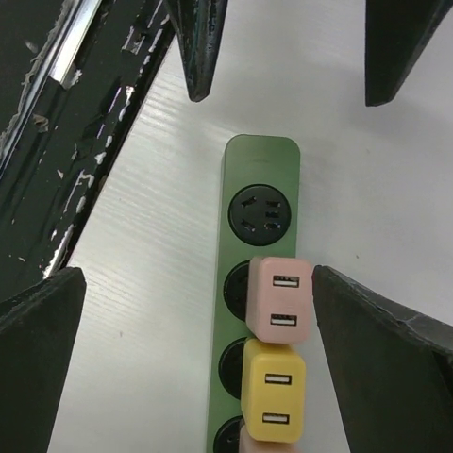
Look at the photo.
<question>Guess how far the socket at pixel (259, 212) is from the lens. I need it in metres. Answer in JSON.</question>
<answer>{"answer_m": 0.239}</answer>
<question>Could you tell me how far to the left or right the yellow plug at pixel (273, 381) is from the fingers? I need it in metres. Answer in JSON. Positive means right.</question>
<answer>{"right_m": 0.036}</answer>
<question>How much further along its pointing direction must the tool tip go to reach the level of the pink USB plug at pixel (280, 276)? I need it in metres. Answer in JSON.</question>
<answer>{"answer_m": 0.023}</answer>
